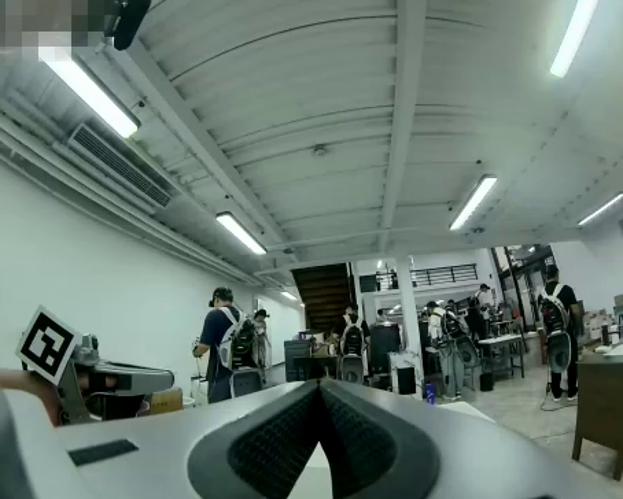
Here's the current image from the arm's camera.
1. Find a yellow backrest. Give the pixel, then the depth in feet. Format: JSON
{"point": null, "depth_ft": null}
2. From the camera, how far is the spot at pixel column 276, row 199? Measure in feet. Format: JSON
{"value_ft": 9.0}
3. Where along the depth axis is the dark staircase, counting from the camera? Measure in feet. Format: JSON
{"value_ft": 14.8}
